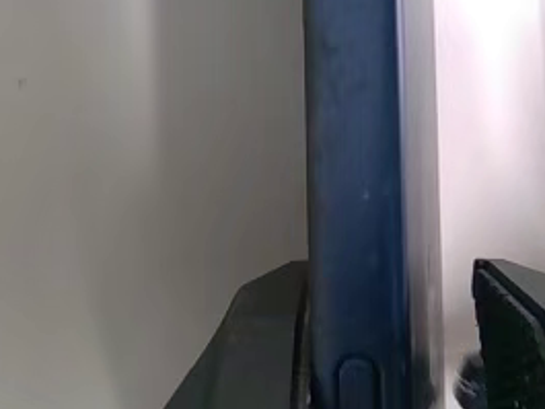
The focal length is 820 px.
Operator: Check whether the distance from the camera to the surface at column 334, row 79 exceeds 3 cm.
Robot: yes
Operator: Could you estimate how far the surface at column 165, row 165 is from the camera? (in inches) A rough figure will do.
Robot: about 5 in
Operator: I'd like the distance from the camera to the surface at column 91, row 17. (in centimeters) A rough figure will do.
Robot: about 11 cm
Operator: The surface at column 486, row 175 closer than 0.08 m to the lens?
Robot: no
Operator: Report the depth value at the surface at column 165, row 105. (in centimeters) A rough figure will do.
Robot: about 12 cm
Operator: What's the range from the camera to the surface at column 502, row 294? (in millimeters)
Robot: about 86 mm
